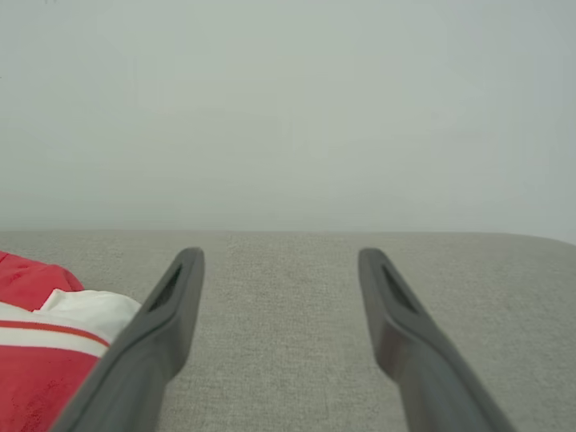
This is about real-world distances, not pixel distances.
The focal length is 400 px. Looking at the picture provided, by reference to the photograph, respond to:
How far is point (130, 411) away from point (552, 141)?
2.133 feet

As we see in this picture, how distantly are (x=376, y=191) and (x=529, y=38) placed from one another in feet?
0.889

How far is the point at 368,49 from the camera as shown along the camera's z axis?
511 millimetres

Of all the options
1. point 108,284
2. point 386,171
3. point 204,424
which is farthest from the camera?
point 386,171

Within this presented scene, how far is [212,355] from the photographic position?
0.271 meters

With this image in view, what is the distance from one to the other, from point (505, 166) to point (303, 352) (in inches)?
18.07

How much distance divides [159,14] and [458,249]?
17.93 inches

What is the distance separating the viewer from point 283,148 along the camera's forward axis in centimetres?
56.8

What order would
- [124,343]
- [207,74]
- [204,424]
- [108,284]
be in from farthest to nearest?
[207,74], [108,284], [204,424], [124,343]

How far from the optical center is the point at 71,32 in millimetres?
506

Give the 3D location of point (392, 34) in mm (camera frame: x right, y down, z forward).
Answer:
(130, -227, 504)

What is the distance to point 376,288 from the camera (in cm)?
9.1

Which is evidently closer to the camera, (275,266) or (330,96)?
(275,266)

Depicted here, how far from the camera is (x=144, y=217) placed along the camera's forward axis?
0.620 metres

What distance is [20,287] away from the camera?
283mm

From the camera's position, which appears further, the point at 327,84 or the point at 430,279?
the point at 327,84

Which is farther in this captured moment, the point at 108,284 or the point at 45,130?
the point at 45,130

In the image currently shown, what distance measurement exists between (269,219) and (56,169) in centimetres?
33.5

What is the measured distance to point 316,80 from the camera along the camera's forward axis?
1.734 feet

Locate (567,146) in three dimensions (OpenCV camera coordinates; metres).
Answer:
(0.395, -0.099, 0.562)

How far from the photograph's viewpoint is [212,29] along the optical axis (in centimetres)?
50.3

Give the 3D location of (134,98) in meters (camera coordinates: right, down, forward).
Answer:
(-0.213, -0.162, 0.541)

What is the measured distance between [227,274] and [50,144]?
1.299ft
